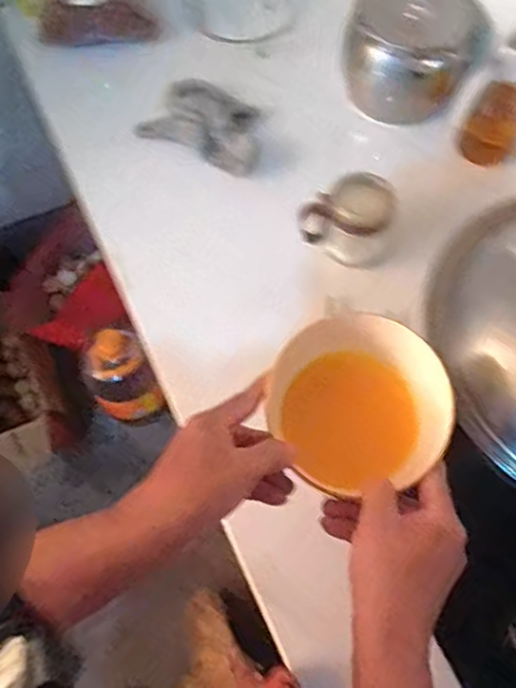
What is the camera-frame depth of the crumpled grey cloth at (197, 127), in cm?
86.2
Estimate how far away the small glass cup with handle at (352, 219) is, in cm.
75.7
